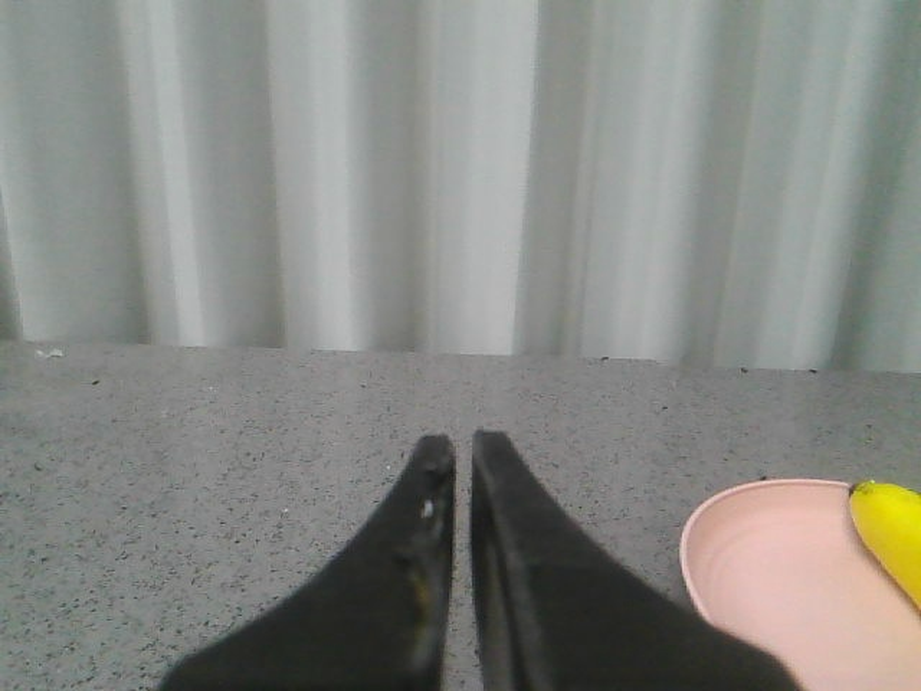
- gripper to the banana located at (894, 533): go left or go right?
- Right for the banana located at (894, 533).
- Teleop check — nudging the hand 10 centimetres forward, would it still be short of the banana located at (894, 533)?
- yes
